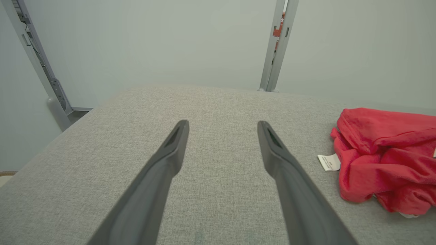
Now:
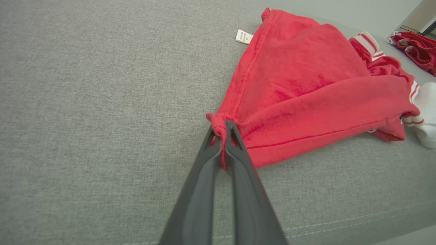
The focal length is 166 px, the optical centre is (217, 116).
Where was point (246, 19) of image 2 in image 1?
[317, 133]
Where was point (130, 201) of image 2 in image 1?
out of view
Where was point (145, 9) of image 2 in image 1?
[228, 135]
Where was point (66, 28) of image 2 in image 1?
hidden
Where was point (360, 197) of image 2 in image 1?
out of view
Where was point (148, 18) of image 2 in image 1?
[233, 146]
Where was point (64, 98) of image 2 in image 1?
out of view
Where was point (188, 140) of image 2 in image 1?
out of view
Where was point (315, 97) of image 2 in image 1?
out of view
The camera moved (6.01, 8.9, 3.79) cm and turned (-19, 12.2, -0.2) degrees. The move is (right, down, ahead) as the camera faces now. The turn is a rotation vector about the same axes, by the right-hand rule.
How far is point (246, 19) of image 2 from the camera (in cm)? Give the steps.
In image 1: (317, 133)
Lens distortion: small
Corrected for the turn = (317, 133) rotated by (19, -12.2, 0.2) degrees = (275, 78)
Disparity in y = 78 − 19 = 59 px
Pixels from centre = 78 − 116 = -38 px
Depth = (focal length × move down − pixels from centre × move ahead) ÷ disparity = (166 × 8.9 − (-38) × 3.79) ÷ 59 = (1477.4 − (-144.02)) ÷ 59 = 1621.42 ÷ 59 = 27.5 cm
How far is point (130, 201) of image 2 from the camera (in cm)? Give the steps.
In image 1: out of view, so can't triangulate
Estimated depth ≈ 11.3 cm
